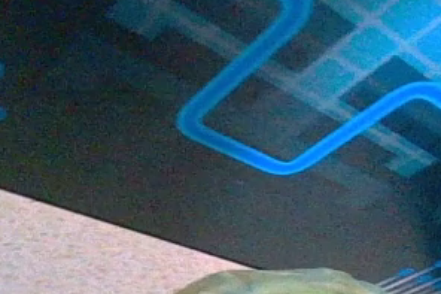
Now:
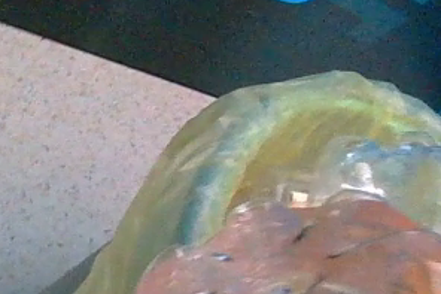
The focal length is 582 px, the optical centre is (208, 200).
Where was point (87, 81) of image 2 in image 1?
[74, 242]
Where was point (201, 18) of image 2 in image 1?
[190, 186]
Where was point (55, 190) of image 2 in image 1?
out of view
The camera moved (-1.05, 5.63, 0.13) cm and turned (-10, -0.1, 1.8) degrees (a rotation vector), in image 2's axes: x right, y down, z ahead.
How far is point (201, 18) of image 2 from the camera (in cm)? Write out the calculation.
Match in image 1: (190, 186)
Lens distortion: small
Corrected for the turn = (190, 186) rotated by (10, 0.1, -1.8) degrees = (189, 83)
Disparity in y = 83 - 18 = 65 px
Pixels from centre = 83 - 200 = -117 px
Depth = (focal length * move down - pixels from centre * move ahead) / disparity = (582 * 5.63 - (-117) * 0.13) / 65 = (3276.66 - (-15.21)) / 65 = 3291.87 / 65 = 50.6 cm
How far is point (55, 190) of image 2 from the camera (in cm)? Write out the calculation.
Match in image 1: out of view, so can't triangulate
Estimated depth ~ 45.4 cm
